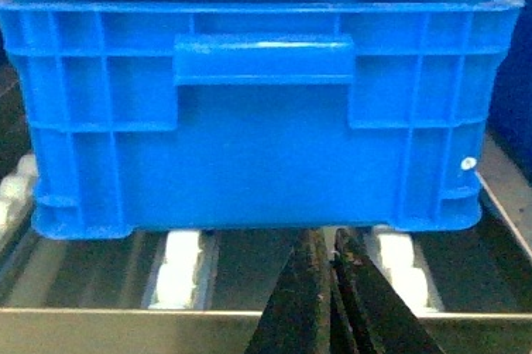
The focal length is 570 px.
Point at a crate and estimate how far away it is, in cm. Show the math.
Location: (298, 76)
Edge pixels: (23, 86), (495, 74)
Span in the image = sqrt((495 - 23)**2 + (86 - 74)**2) = 472 px
True span ~ 29.0 cm
Depth = focal length * true span / span in the image = 570 * 29.0 / 472 = 35.0 cm
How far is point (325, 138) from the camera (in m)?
0.364
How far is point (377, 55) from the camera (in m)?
0.340
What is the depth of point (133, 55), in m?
0.327
